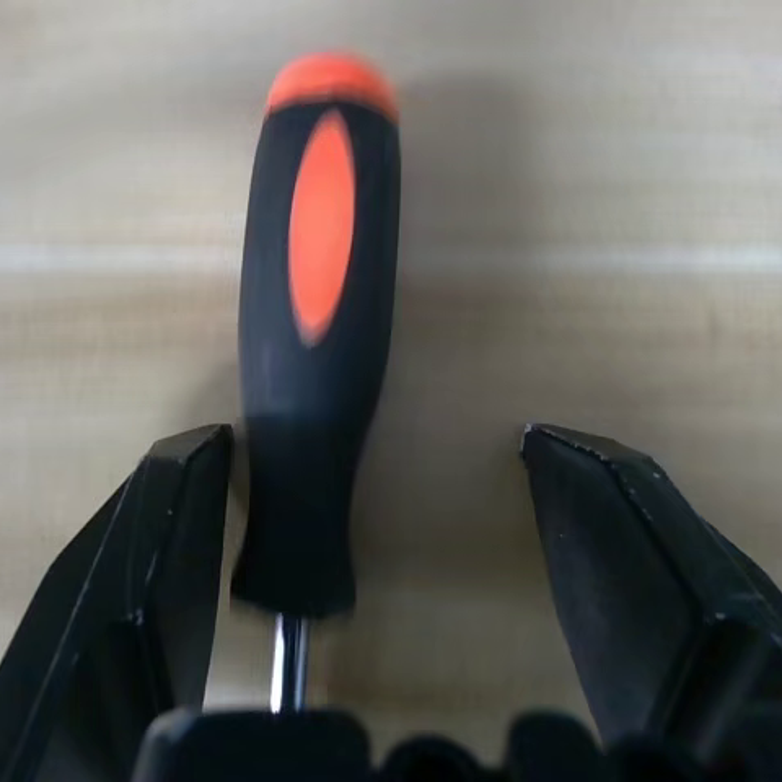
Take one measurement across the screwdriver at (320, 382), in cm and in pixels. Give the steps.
Physical size ≈ 2.1 cm
Edge pixels: (242, 377), (380, 387)
Apparent size = √((380 - 242)² + (387 - 377)²) = 138 px
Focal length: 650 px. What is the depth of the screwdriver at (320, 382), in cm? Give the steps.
Depth = focal length × physical size / apparent size = 650 × 2.1 / 138 = 9.9 cm
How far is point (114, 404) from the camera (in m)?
0.113
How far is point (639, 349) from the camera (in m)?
0.110
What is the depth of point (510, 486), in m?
0.104
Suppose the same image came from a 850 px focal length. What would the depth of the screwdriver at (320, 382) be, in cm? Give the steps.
Depth = focal length × physical size / apparent size = 850 × 2.1 / 138 = 12.9 cm
